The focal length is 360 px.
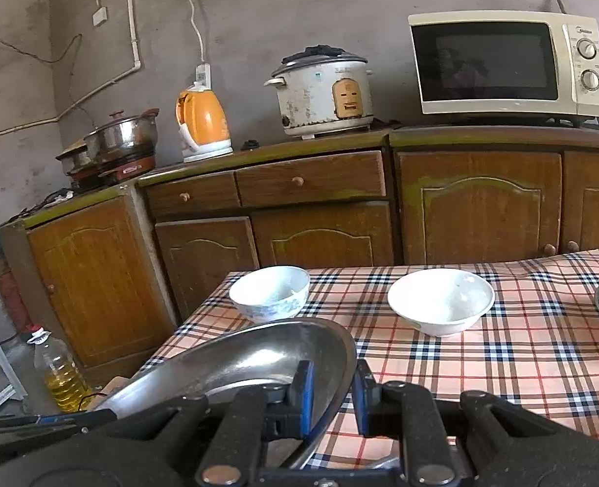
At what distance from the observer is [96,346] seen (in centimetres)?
114.5

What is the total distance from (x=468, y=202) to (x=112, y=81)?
1781mm

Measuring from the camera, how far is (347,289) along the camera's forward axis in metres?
0.657

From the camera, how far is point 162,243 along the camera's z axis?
1.148 metres

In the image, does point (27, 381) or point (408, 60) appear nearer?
point (408, 60)

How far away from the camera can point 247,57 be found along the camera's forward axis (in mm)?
1318

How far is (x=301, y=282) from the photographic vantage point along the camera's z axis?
596 millimetres

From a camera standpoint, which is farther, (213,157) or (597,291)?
(213,157)

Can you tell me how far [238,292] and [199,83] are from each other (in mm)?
1145

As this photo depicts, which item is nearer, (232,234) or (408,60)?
(232,234)

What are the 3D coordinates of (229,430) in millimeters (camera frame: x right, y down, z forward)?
(-15, 39, 68)

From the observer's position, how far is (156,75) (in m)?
1.497

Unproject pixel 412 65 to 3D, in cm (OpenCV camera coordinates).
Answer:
(37.0, -61.9, 110.6)

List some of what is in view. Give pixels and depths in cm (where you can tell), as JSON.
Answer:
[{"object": "orange kettle", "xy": [202, 125], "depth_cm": 106.9}, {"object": "microwave", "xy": [503, 63], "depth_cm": 66.1}, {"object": "blue-patterned white bowl", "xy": [270, 293]}, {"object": "rice cooker", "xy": [322, 95], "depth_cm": 92.9}, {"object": "plain white bowl", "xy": [442, 301], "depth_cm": 52.6}, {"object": "plate", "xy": [248, 359], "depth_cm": 21.4}]

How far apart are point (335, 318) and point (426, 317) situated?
145mm

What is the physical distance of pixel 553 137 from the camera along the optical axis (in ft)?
1.993

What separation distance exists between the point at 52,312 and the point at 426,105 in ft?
4.377

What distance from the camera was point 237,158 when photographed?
0.922 meters
